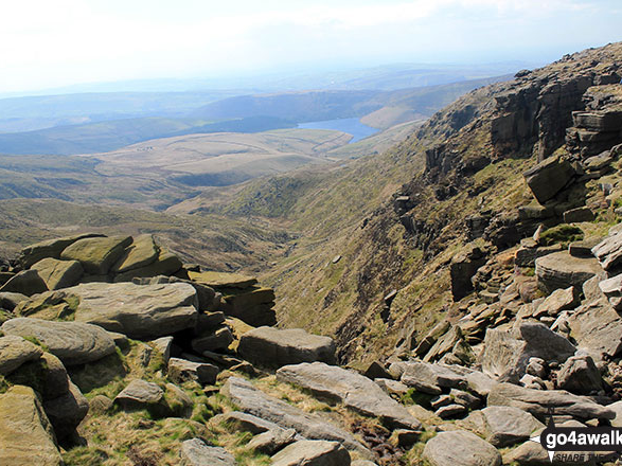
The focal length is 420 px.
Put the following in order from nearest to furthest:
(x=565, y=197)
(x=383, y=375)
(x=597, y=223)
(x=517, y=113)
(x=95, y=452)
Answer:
1. (x=95, y=452)
2. (x=383, y=375)
3. (x=597, y=223)
4. (x=565, y=197)
5. (x=517, y=113)

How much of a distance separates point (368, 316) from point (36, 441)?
50896 millimetres

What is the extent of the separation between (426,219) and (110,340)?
5932cm

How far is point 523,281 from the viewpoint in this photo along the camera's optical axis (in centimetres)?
2553

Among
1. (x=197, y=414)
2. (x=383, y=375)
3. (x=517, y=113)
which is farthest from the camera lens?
(x=517, y=113)

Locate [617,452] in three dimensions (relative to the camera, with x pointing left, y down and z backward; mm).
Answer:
(-8264, 5934, -11203)

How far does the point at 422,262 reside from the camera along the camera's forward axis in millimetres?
61770

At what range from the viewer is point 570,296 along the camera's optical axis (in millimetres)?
19324

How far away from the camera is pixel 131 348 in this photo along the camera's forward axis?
1883 cm

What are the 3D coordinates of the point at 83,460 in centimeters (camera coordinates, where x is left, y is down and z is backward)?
(624, 624, -1178)

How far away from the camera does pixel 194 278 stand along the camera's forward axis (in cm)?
3486

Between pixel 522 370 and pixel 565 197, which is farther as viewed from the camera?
pixel 565 197

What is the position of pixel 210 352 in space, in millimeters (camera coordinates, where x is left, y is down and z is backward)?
(5310, 6310, -22540)

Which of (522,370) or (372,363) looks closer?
(522,370)

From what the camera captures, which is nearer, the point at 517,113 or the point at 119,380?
the point at 119,380

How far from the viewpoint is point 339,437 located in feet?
45.6

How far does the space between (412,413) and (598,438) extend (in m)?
6.17

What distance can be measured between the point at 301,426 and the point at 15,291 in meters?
22.0

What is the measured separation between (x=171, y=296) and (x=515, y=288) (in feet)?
67.3

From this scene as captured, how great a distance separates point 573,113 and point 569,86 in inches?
743

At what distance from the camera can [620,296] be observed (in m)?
15.7

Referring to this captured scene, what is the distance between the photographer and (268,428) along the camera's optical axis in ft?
45.5

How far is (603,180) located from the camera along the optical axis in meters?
30.6
